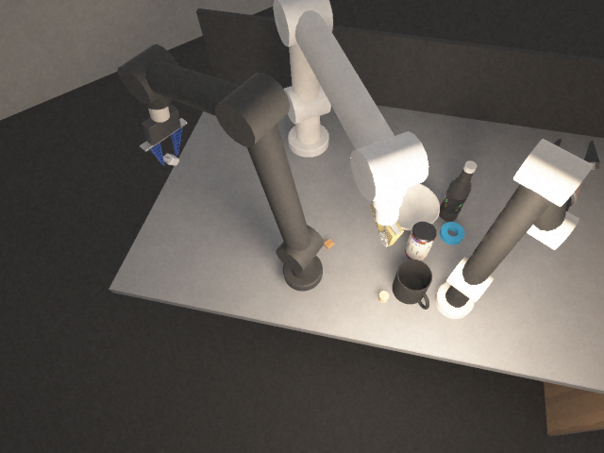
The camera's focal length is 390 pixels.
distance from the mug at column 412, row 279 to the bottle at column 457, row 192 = 10.7 inches
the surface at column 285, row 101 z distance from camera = 25.9 inches
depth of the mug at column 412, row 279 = 42.9 inches
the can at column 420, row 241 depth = 40.3 inches
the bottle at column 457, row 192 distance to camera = 42.1 inches
